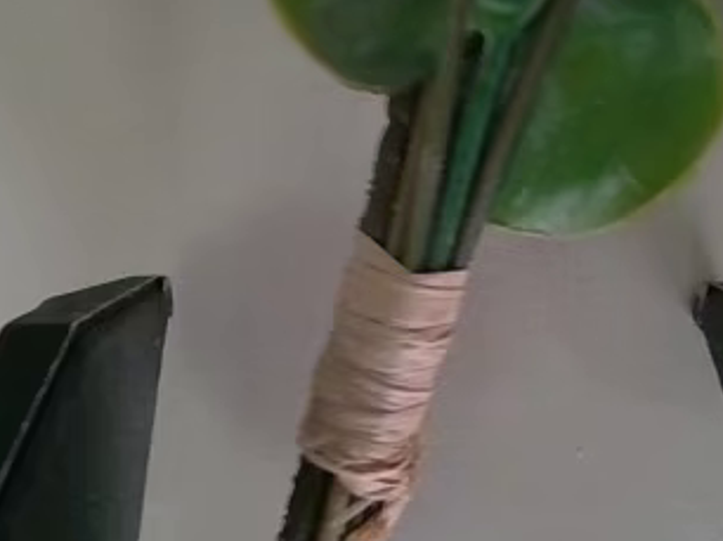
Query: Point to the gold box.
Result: This photo doesn't show any gold box.
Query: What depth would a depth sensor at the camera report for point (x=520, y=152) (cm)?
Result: 8.6cm.
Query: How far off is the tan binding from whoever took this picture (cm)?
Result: 9.0cm.
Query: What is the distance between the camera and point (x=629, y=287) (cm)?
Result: 10.3cm.
